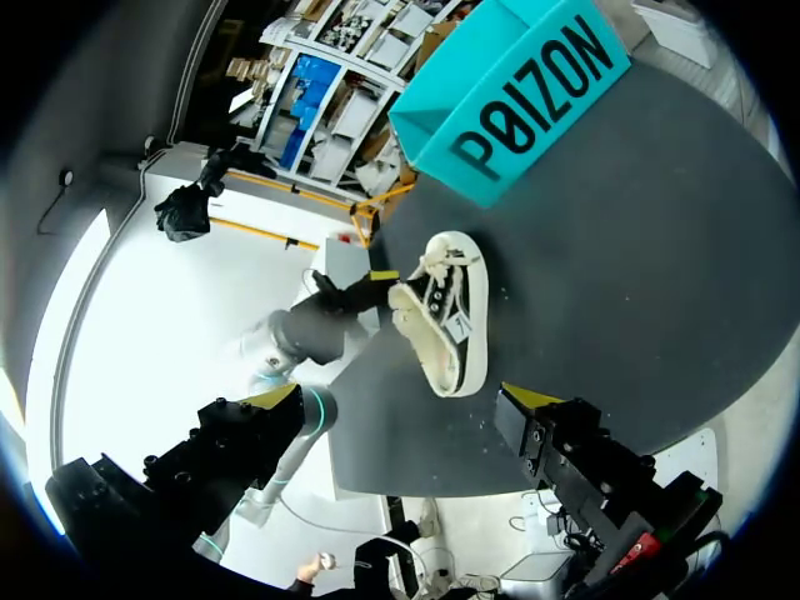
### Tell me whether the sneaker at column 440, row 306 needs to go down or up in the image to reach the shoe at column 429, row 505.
Down

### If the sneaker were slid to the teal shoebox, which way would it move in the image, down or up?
Up

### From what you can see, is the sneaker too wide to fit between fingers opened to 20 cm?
Nope

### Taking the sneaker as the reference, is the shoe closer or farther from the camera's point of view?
Farther

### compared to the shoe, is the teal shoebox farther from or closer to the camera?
Closer

